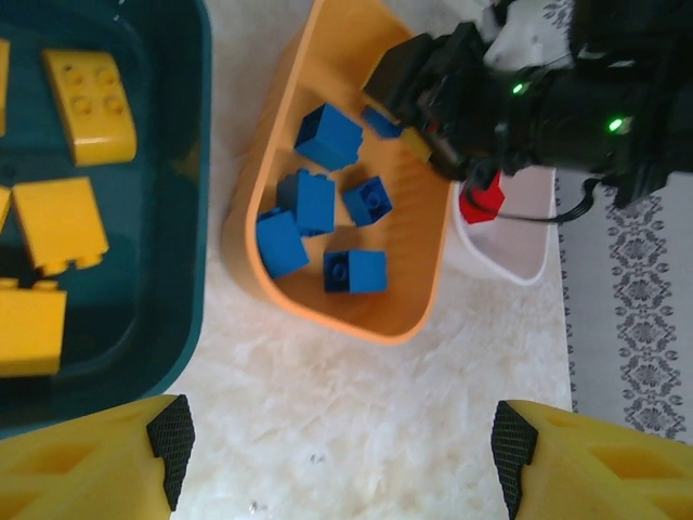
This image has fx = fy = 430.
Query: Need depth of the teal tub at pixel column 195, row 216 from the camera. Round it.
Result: 0.22 m.
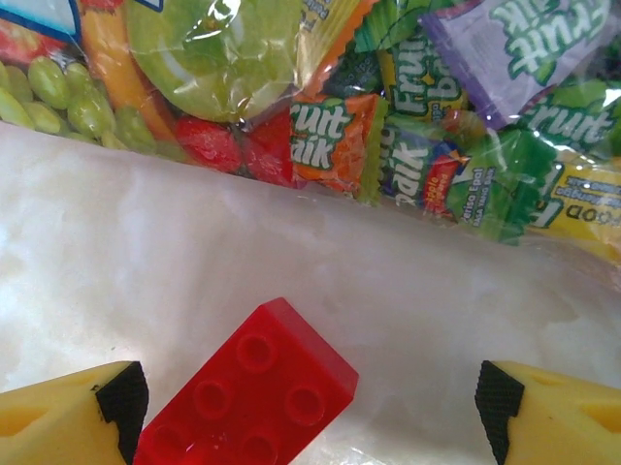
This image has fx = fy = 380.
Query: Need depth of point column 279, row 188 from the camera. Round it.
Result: 0.11 m.
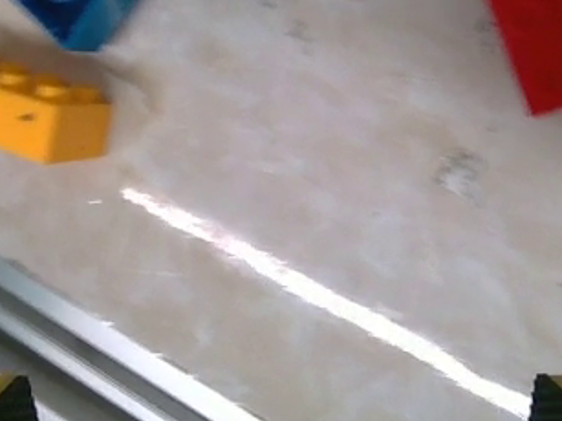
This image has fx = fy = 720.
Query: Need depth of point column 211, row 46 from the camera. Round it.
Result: 0.23 m.
